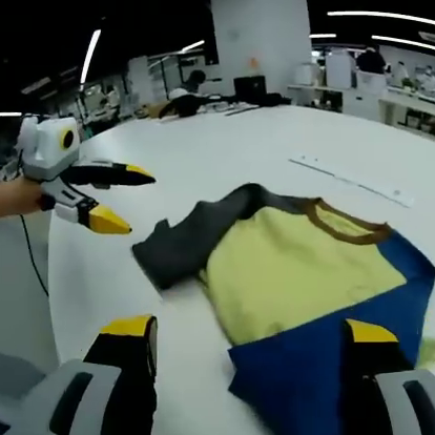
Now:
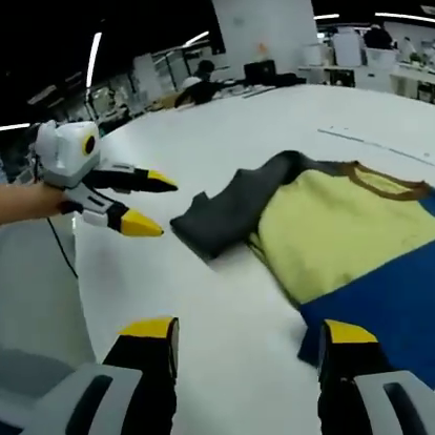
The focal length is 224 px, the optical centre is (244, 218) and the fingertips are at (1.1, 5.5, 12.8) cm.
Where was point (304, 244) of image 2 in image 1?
[247, 286]
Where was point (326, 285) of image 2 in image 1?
[258, 331]
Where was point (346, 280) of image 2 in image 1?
[277, 329]
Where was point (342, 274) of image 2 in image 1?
[273, 323]
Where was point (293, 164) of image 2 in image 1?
[253, 199]
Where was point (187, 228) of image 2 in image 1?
[145, 256]
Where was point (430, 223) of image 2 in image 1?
[383, 272]
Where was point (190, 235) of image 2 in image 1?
[147, 264]
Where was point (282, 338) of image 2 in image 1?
[215, 372]
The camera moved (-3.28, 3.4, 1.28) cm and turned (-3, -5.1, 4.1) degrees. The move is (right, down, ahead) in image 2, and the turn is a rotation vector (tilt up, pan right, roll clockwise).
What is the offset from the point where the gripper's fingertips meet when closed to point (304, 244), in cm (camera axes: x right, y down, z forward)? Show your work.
In image 1: (247, 286)
Lens distortion: small
Without the rotation = (247, 286) rotated by (3, 5.1, -4.1) degrees = (271, 273)
Shift in x = 271 - 304 = -33 px
Pixels from centre = 271 - 244 = 27 px
Depth = (focal length × move right - pixels from centre × move ahead) / shift = (224 × (-3.28) - 27 × 1.28) / (-33) = (-734.72 - 34.56) / (-33) = -769.28 / (-33) = 23.3 cm
Right of the camera ≈ 6.4 cm
Down from the camera ≈ 2.7 cm
Offset = (right, down, depth) - fingertips = (6.4, 2.7, 23.3) - (1.1, 5.5, 12.8) = (5.3, -2.8, 10.5) cm
Between the fingers? no
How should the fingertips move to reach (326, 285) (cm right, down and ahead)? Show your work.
In image 1: (258, 331)
Lens distortion: too large to triangulate
Estimated depth ≈ 17.5 cm
Right of the camera ≈ 6.9 cm
Down from the camera ≈ 5.6 cm
Offset = (right, down, depth) - fingertips = (6.9, 5.6, 17.5) - (1.1, 5.5, 12.8) = (5.8, 0.1, 4.7) cm
Between the fingers? no
